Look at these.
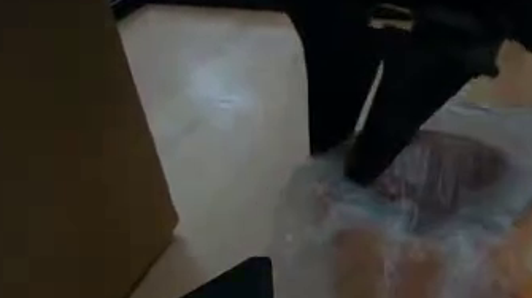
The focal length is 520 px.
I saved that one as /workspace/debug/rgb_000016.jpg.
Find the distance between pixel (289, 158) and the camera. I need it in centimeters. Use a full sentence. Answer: From where the picture was taken, pixel (289, 158) is about 39.7 cm away.
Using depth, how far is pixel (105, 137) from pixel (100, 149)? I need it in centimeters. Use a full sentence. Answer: The distance of pixel (105, 137) from pixel (100, 149) is about 0.7 cm.
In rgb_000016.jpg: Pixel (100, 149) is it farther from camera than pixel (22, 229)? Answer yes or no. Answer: yes
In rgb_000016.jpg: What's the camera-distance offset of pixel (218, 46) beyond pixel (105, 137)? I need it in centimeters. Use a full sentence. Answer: Along the depth axis, pixel (218, 46) lies beyond pixel (105, 137) by 31.3 cm.
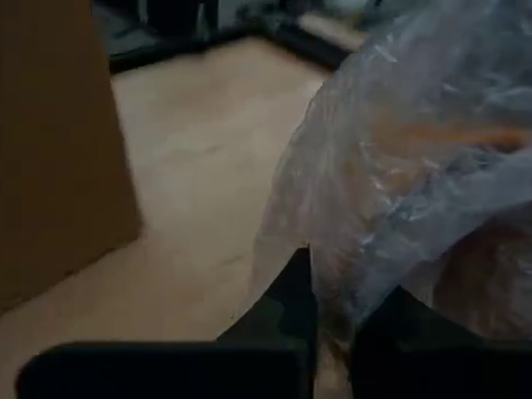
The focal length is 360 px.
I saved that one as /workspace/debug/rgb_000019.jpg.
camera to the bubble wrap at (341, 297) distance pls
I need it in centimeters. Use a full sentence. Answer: The camera is separated from the bubble wrap at (341, 297) by 8.1 cm.
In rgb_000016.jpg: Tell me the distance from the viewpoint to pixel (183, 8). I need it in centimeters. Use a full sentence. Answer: In camera coordinates, pixel (183, 8) has a depth of 68.5 cm.
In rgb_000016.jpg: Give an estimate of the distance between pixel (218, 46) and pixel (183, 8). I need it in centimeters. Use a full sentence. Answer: The Euclidean distance from pixel (218, 46) to pixel (183, 8) measures 13.3 cm.
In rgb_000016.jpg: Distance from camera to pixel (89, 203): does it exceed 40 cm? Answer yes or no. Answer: no
